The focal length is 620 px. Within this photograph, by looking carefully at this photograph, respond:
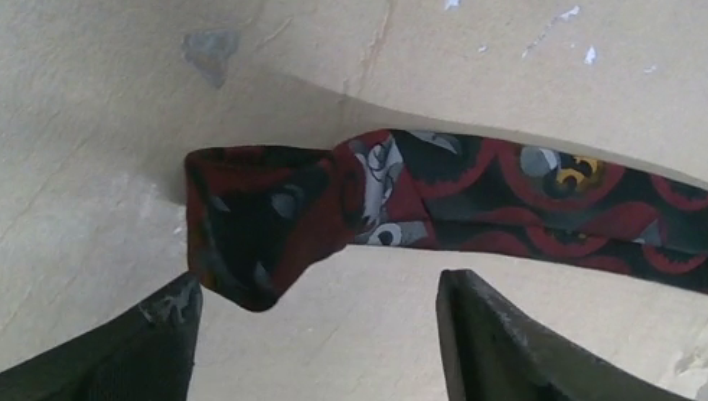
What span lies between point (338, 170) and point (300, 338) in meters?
0.091

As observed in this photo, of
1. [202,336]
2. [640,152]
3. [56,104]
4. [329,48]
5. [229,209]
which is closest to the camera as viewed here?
[229,209]

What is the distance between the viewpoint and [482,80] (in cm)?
22.7

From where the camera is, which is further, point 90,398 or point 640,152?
point 640,152

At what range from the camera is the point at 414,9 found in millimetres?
205

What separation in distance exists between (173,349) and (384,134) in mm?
104

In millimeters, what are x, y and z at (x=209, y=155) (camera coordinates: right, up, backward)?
(-44, 14, -188)

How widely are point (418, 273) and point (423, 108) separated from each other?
0.223 ft

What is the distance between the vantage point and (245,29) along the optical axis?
0.185m

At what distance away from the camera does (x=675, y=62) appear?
0.267 m

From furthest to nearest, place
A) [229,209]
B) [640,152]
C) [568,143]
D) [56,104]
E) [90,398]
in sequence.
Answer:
[640,152] > [568,143] > [56,104] > [229,209] > [90,398]

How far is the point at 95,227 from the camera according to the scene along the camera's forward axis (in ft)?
0.619

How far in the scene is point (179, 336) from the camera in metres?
0.129

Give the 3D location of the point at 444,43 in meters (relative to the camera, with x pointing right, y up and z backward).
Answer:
(0.032, 0.055, -0.215)

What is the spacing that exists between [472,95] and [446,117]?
0.043ft

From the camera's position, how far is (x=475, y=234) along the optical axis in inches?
9.60

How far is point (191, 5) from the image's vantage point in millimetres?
176

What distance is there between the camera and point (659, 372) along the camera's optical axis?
35.5cm

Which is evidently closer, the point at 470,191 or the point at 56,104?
the point at 56,104

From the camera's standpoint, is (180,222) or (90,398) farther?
(180,222)

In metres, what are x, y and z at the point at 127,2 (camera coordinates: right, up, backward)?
(-0.062, 0.055, -0.169)

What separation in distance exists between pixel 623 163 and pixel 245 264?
0.199 metres

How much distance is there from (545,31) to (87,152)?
0.545 feet
